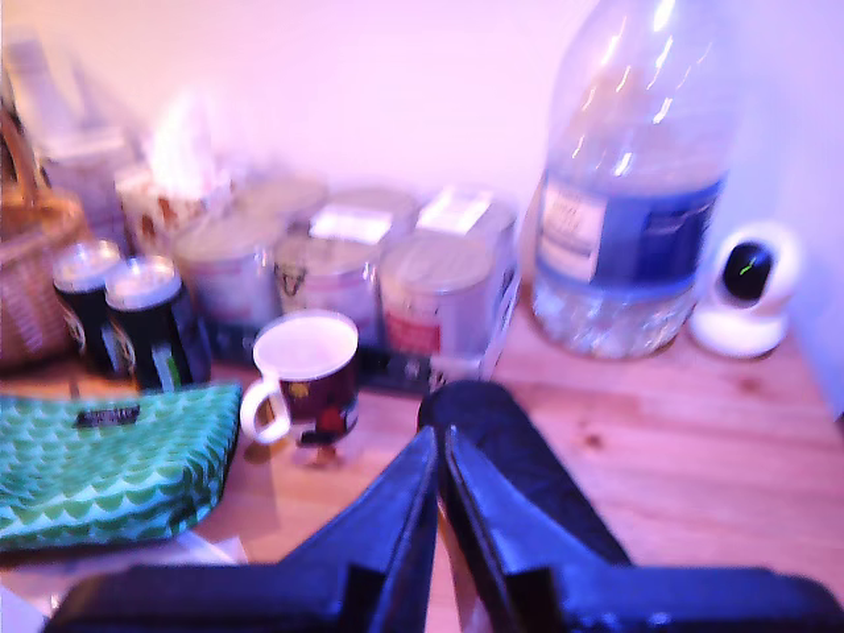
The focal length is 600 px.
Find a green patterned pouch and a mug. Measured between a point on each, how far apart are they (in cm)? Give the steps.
Green patterned pouch: at (127, 468), depth ≈ 41.1 cm
Mug: at (303, 352), depth ≈ 47.7 cm
Difference in the image plane ≈ 13.0 cm
Depth difference = 47.7 − 41.1 = 6.6 cm
Distance = √(difference in the image plane² + depth difference²) = √(13.0² + 6.6²) = 14.6 cm
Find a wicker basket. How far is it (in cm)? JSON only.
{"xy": [24, 323], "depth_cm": 55.4}
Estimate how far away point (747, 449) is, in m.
0.49
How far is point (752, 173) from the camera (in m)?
0.58
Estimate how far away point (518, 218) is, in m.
0.67
